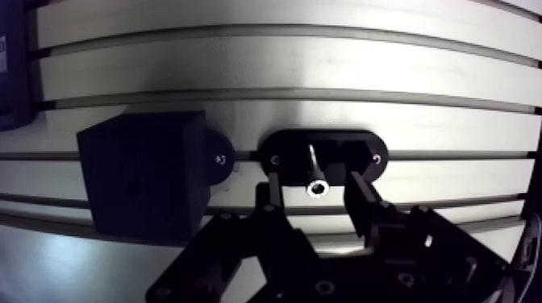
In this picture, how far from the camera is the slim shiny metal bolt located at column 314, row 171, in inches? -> approx. 8.1 inches
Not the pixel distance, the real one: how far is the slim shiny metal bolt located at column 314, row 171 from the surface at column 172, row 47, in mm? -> approx. 143 millimeters
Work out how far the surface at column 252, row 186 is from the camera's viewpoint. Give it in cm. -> approx. 25.7 centimeters
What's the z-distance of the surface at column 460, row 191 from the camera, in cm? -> approx. 25.7 centimeters
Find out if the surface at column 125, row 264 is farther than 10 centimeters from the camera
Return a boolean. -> true
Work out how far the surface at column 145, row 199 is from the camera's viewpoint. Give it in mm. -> approx. 187 millimeters
